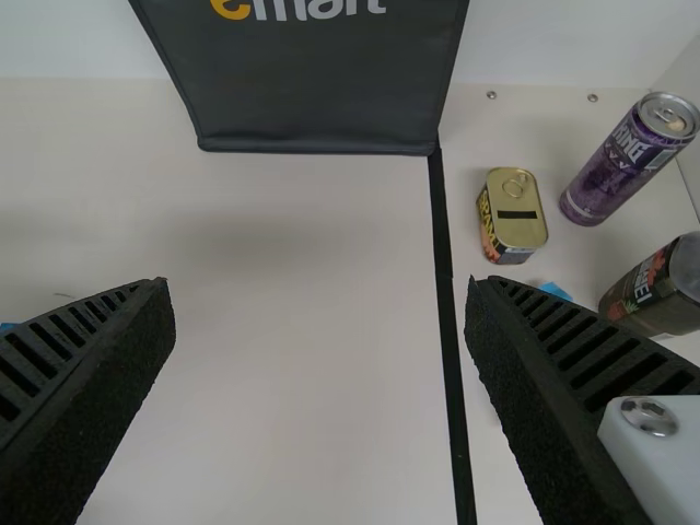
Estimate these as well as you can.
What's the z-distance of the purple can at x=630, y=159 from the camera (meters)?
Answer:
Estimated at 0.402 meters.
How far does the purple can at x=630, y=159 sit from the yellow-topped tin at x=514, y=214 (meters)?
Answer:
Looks like 0.115 meters.
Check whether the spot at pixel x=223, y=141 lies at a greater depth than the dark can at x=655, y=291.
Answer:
Yes.
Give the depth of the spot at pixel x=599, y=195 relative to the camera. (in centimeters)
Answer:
It's 45.7 centimeters away.
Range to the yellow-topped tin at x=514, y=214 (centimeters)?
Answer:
45.7 centimeters from the camera.
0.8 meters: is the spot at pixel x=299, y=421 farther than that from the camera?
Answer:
No.
